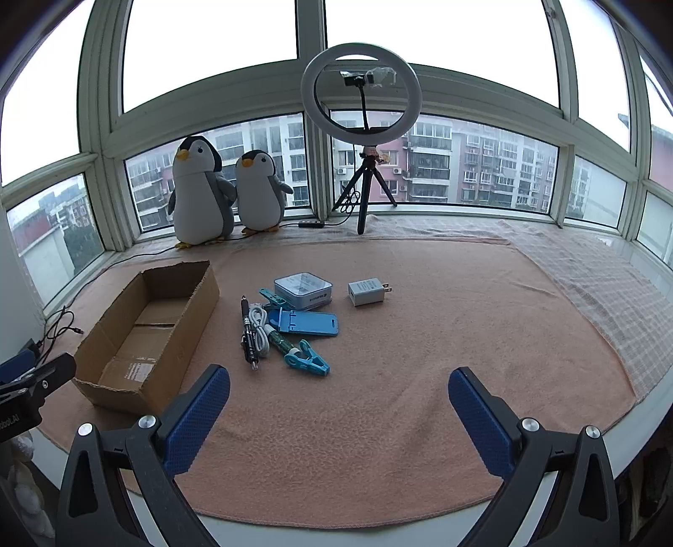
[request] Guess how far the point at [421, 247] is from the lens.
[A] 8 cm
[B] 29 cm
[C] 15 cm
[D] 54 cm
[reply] D
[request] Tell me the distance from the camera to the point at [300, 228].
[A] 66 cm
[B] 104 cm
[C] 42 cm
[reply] A
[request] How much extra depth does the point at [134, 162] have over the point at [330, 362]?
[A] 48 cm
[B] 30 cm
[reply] B
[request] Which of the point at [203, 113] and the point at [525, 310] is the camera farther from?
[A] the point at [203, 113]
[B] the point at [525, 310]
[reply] A
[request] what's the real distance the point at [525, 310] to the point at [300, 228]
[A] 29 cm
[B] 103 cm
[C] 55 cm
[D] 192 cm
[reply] C
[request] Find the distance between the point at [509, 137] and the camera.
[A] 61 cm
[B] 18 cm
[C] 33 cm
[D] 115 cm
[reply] A
